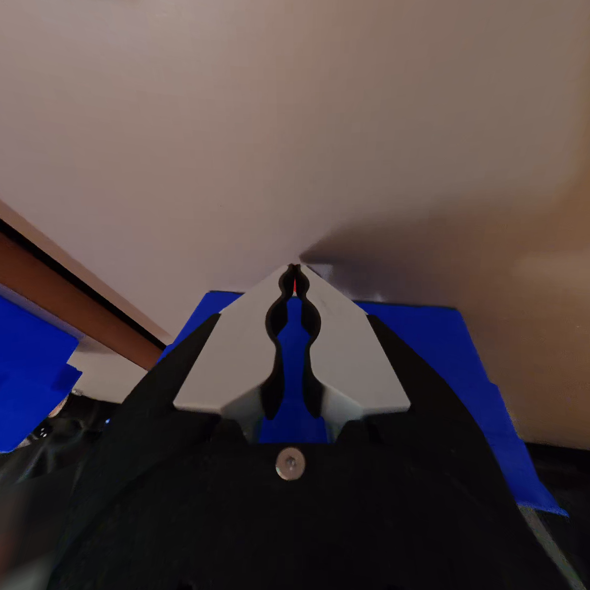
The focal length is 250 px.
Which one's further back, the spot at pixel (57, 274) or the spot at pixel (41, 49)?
the spot at pixel (57, 274)
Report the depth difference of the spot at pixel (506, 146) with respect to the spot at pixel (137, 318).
approx. -17.6 cm
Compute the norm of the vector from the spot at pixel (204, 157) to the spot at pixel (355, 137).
approx. 6.9 cm
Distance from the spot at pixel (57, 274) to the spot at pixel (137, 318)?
approx. 7.7 cm
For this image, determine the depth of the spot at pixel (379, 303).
approx. 17.7 cm
